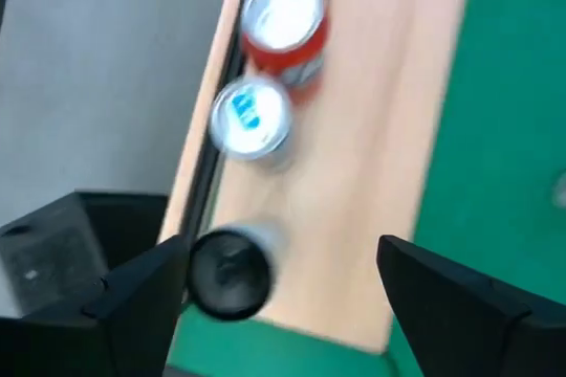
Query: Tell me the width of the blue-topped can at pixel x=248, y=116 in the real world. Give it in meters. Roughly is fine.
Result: roughly 0.05 m
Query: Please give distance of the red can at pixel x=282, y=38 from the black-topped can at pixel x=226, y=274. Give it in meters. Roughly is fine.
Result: roughly 0.16 m
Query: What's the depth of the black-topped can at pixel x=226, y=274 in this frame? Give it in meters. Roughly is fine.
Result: roughly 0.18 m
